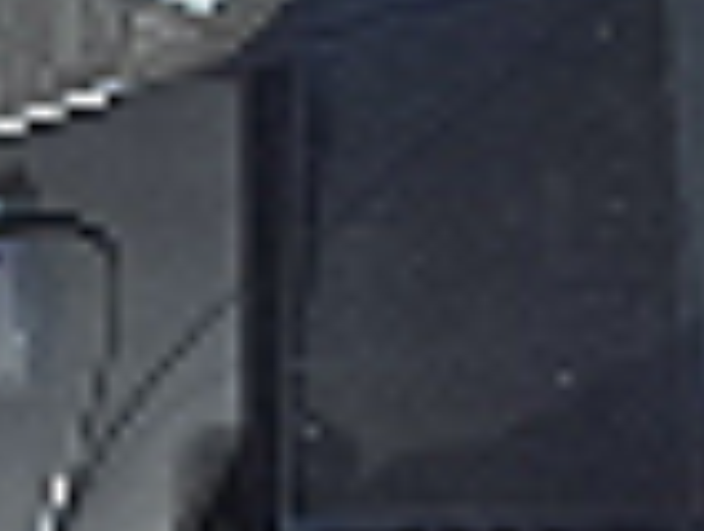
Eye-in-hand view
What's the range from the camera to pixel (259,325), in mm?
The camera is 567 mm from pixel (259,325).
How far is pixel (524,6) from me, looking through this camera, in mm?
It's 587 mm away.
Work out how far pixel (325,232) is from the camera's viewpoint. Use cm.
I'd say 59 cm.
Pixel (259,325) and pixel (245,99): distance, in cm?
Around 11 cm.
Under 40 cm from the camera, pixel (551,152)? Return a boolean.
false
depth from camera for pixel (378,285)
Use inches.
It's roughly 23 in from the lens.
